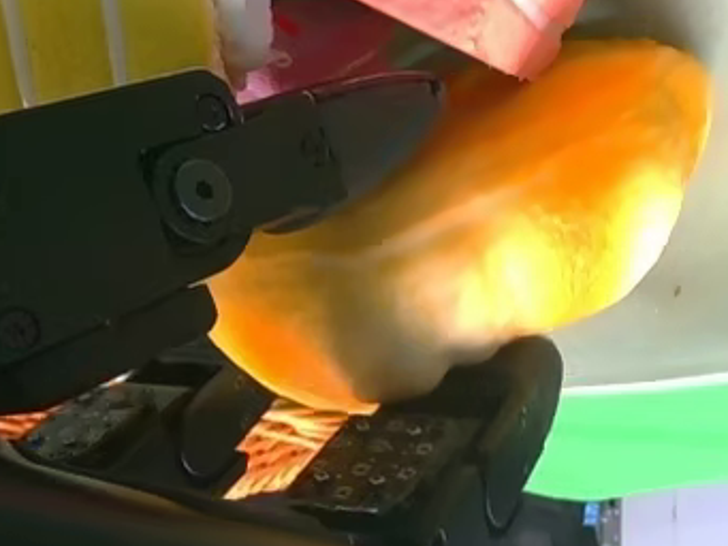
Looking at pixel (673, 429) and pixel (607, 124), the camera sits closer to pixel (607, 124).
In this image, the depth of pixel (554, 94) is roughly 128 millimeters.
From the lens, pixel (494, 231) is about 125 millimeters away.
